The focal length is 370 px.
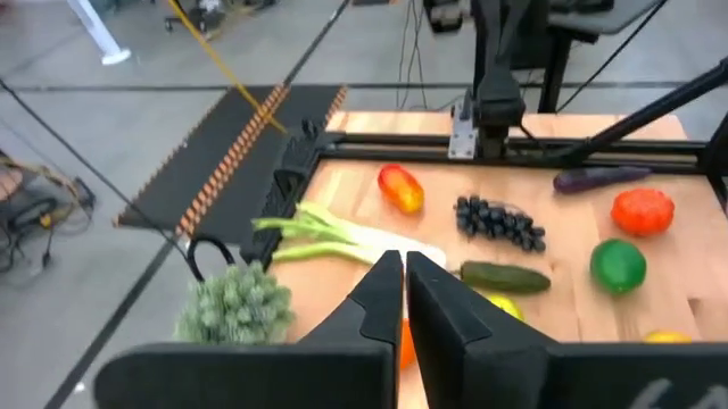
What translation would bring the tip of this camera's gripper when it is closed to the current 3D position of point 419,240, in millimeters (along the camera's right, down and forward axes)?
(80, 36, 529)

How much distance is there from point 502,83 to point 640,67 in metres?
2.443

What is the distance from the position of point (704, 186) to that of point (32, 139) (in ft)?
13.197

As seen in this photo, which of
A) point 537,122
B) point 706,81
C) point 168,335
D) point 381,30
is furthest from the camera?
point 381,30

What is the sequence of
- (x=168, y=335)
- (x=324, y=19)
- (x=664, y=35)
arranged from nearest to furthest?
(x=168, y=335)
(x=664, y=35)
(x=324, y=19)

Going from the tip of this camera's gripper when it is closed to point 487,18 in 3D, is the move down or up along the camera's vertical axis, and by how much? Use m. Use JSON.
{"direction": "up", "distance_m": 0.207}

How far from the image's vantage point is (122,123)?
291.9cm

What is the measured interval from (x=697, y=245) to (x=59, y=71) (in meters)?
5.355

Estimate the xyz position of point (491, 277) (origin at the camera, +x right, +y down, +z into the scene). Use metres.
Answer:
(0.183, 0.102, 0.539)

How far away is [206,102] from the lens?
9.643ft

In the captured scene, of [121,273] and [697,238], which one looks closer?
[697,238]

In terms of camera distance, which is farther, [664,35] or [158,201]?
[664,35]

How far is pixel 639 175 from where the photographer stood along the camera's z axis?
0.640 m

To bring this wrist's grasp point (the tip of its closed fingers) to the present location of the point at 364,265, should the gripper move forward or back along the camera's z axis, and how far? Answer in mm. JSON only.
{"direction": "forward", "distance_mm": 511}

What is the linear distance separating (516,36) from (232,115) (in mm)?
2683

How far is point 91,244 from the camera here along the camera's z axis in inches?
79.88

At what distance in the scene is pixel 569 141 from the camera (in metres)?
0.719

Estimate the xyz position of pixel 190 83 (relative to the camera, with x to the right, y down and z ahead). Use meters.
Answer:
(-1.562, -1.106, 3.243)

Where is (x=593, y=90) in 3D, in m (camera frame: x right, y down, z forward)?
(1.439, -0.751, 2.322)

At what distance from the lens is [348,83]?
288.8cm

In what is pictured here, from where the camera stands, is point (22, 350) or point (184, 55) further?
point (184, 55)

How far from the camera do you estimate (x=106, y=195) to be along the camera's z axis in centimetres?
231.0

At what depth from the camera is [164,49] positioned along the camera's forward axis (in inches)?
154.62

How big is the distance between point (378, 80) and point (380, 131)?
2.157m

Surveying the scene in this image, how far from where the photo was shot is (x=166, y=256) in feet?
6.178

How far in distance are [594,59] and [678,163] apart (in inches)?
91.88

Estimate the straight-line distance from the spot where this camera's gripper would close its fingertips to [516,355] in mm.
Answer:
68
